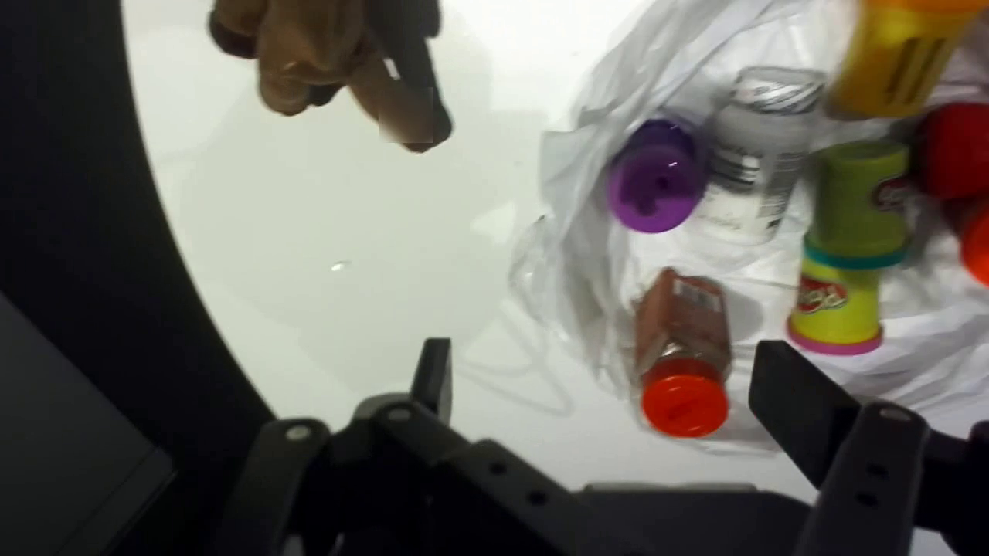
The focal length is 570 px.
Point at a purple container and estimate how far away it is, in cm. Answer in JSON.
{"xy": [654, 190], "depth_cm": 28.7}
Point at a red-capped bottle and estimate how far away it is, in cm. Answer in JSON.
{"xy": [687, 350], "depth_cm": 30.3}
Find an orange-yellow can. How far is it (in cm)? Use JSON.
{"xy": [888, 65], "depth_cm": 25.1}
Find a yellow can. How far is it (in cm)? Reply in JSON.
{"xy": [839, 306], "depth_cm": 31.4}
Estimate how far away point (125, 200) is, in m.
1.327
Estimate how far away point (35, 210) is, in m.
1.421
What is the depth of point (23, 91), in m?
1.223
